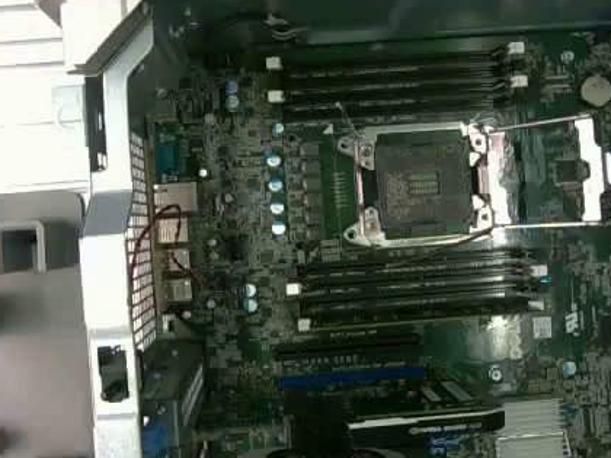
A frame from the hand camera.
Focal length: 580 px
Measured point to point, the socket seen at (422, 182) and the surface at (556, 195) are 8.6 centimeters apart.
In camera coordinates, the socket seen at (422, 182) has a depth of 36.0 centimeters.
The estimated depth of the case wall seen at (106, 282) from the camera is 20.2 centimeters.
